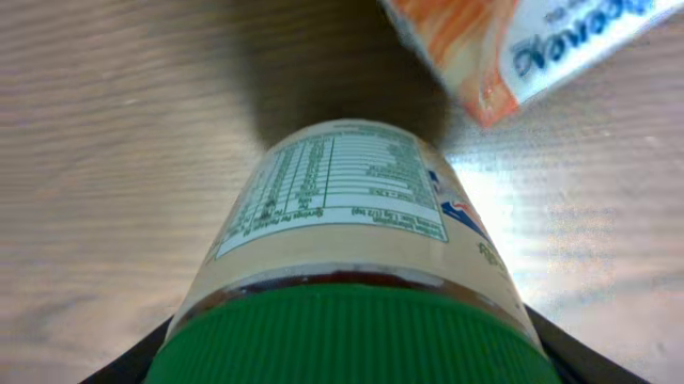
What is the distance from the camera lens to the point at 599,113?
0.344ft

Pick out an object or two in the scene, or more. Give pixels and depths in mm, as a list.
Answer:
- jar [342, 203]: 64 mm
- green ribbed lid [352, 342]: 44 mm
- orange-and-white packet [513, 44]: 68 mm

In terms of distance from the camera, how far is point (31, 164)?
14.5 centimetres

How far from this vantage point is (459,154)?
0.387 feet

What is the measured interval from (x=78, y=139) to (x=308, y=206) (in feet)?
0.400

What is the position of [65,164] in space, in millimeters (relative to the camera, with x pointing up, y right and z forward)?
(11, -114, 143)

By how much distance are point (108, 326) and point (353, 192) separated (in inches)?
8.51

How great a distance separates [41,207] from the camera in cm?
15.9

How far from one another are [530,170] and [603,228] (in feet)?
0.129

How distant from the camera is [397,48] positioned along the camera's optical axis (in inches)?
4.01

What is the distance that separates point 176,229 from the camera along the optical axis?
0.155m

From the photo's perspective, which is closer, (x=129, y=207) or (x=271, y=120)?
(x=271, y=120)

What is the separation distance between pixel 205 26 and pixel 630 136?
136 mm

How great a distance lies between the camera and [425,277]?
5.3 centimetres

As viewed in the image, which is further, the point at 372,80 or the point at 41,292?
the point at 41,292

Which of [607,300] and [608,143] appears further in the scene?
[607,300]

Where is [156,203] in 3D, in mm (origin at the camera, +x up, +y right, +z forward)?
(-5, -78, 148)

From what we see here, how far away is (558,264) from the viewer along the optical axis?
0.138 m
